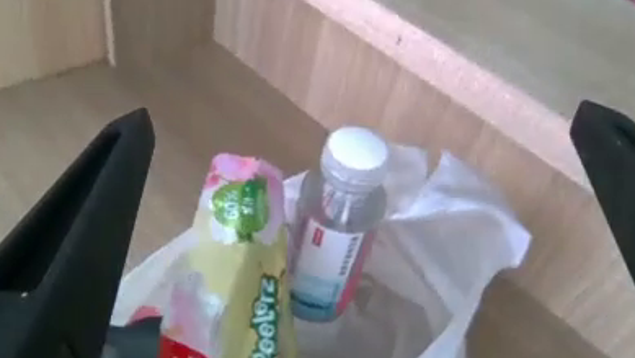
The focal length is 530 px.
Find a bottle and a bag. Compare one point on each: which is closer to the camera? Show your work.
Bottle: at (343, 192), depth ≈ 31.5 cm
Bag: at (382, 357), depth ≈ 40.4 cm
Depths: 31.5 < 40.4
Answer: bottle
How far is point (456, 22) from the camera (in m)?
0.311
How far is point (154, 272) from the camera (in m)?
0.352
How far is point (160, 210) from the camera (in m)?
0.500
